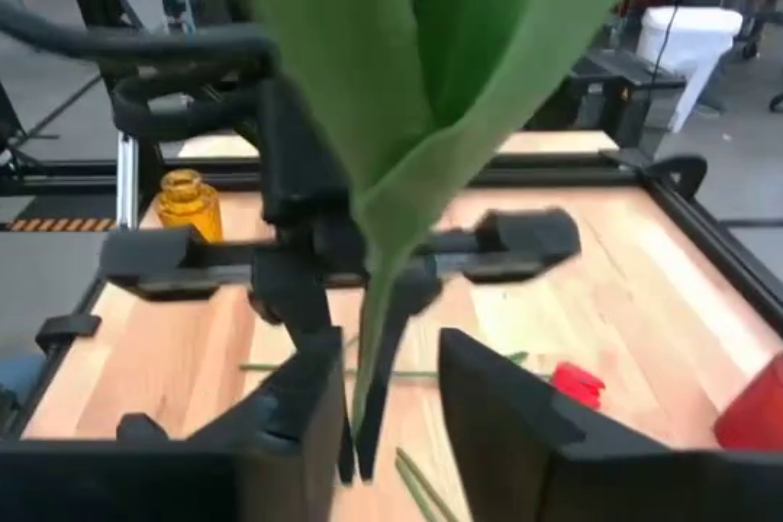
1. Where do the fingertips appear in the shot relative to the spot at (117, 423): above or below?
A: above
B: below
A
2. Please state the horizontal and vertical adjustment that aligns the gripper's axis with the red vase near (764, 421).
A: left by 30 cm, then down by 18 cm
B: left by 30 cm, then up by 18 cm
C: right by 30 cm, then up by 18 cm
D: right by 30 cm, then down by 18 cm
D
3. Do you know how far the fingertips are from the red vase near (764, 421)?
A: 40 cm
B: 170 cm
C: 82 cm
A
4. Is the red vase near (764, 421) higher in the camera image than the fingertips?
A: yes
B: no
B
